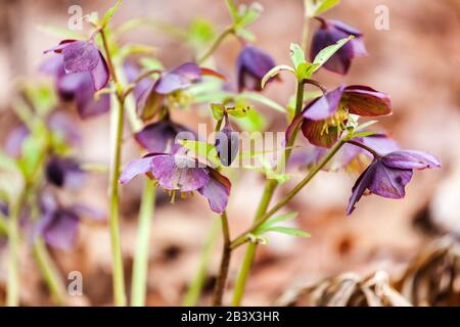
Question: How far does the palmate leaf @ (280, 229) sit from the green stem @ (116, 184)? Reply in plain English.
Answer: The Euclidean distance from the green stem @ (116, 184) to the palmate leaf @ (280, 229) measures 3.5in.

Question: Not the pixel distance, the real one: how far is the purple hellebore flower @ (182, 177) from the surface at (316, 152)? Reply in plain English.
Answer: The purple hellebore flower @ (182, 177) and the surface at (316, 152) are 3.9in apart.

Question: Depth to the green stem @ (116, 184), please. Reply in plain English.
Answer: Relative to the camera, the green stem @ (116, 184) sits at a depth of 19.4in.

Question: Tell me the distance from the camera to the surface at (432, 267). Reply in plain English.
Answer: The distance between the camera and the surface at (432, 267) comes out to 22.5in.

